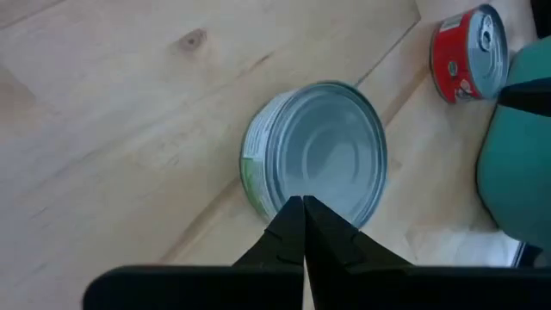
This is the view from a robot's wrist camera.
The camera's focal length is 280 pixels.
| pixel x=457, y=200 z-depth | 29.1 cm |
| distance between pixel x=66, y=103 and pixel x=96, y=259 | 6.5 cm |
| pixel x=96, y=259 distance to camera | 11.7 cm |
